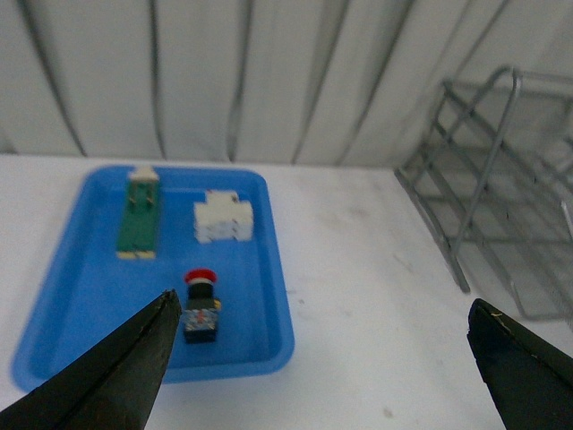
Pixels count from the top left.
1. Quick one: depth of the blue tray at pixel (63, 305)?
[A] 3.4 inches
[B] 9.2 inches
[C] 5.6 inches
[D] 15.2 inches
[D] 15.2 inches
2. What distance separates the blue tray at pixel (63, 305) from the point at (476, 351)?
[A] 55.9 inches
[B] 16.5 inches
[C] 24.8 inches
[D] 37.3 inches
[B] 16.5 inches
3. How far is the point at (173, 302) from where the picture was taken?
[A] 3.8 inches
[B] 7.9 inches
[C] 16.5 inches
[D] 34.6 inches
[A] 3.8 inches
4. Depth to the point at (506, 124), please.
[A] 4.2 inches
[B] 8.5 inches
[C] 17.2 inches
[C] 17.2 inches
5. Depth estimate for the point at (429, 306), please.
[A] 34.0 inches
[B] 19.3 inches
[B] 19.3 inches
6. What's the z-distance of the point at (487, 133) from the camera?
[A] 61.1 inches
[B] 34.0 inches
[C] 18.9 inches
[C] 18.9 inches
7. Which of these is closer to the viewer: the point at (369, 100) or the point at (21, 261)?
[A] the point at (21, 261)
[B] the point at (369, 100)
[A] the point at (21, 261)
8. Please report the distance between the lens and the point at (476, 351).
[A] 1.3 inches
[B] 2.2 inches
[C] 3.7 inches
[D] 6.0 inches
[C] 3.7 inches
